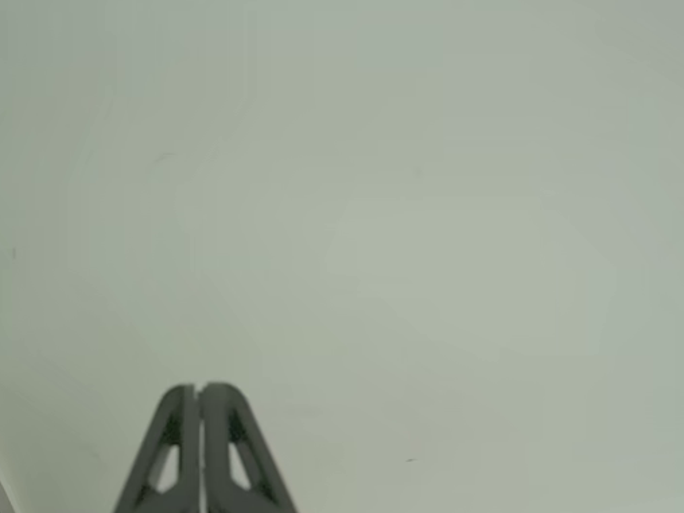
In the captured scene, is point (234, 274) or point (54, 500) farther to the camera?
point (54, 500)

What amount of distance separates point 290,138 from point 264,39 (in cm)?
8.8

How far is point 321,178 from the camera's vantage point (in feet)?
2.149

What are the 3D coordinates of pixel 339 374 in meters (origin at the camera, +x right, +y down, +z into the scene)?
(-0.002, 0.133, 0.750)

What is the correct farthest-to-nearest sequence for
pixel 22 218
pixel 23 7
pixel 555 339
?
pixel 555 339, pixel 22 218, pixel 23 7

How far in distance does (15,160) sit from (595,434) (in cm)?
70.7

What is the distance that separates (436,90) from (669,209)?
0.833ft

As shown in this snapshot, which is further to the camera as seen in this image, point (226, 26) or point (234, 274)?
point (234, 274)

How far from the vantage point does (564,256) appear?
2.354ft

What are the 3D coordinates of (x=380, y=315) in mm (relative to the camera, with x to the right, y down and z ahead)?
(39, 64, 724)

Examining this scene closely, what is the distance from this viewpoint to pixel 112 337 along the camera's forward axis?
702 mm

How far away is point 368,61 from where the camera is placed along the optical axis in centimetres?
61.7

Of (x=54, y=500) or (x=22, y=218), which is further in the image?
(x=54, y=500)

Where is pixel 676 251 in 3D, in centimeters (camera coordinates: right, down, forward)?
(31.6, -0.1, 72.5)

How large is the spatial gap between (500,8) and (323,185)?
7.90 inches

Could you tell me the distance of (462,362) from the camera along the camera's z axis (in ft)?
2.490

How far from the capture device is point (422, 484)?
0.829m

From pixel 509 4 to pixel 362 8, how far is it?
4.68 inches

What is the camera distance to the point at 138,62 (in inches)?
23.23

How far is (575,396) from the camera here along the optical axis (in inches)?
31.13

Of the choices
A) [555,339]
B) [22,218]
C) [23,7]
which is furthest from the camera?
[555,339]

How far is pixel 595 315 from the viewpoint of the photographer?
0.749m

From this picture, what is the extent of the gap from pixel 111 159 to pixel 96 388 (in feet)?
0.913
